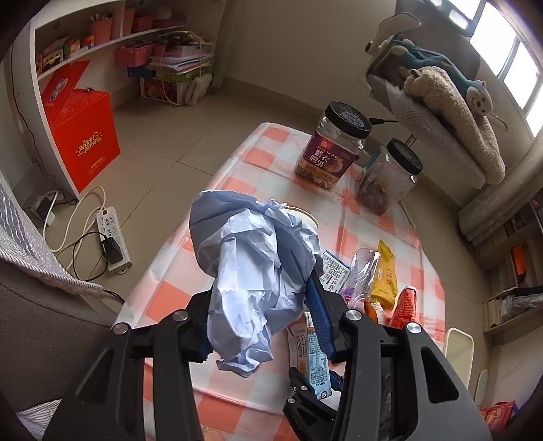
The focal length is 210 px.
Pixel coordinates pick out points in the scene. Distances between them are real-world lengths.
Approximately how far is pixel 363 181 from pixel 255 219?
0.42 m

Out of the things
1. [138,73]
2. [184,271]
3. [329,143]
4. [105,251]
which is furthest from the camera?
[138,73]

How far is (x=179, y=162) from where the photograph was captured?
2.415ft

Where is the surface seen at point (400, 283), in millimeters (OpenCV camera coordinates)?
(284, 125, 368)

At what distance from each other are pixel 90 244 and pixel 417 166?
0.89 m

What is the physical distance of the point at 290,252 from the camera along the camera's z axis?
0.339 ft

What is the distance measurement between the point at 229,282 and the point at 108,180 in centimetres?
80.4

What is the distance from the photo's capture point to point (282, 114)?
1.14m

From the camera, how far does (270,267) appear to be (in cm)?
9.3

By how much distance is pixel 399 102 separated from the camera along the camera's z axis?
39.1 centimetres

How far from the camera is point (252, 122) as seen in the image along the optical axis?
3.310 feet

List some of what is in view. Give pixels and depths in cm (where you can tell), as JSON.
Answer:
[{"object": "crumpled pale blue bag", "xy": [251, 268], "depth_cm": 9.0}, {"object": "power strip", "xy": [110, 222], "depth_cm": 50.4}, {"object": "red box", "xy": [81, 132]}, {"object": "checked table", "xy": [238, 176], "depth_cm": 39.9}]

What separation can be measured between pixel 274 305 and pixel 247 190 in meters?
0.31

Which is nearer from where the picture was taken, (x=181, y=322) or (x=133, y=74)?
(x=181, y=322)

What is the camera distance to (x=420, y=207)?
41.28 inches

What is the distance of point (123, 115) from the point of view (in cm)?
81.8

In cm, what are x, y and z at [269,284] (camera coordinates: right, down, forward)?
(0.1, 2.7, 9.1)

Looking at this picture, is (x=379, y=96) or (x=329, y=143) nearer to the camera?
(x=329, y=143)
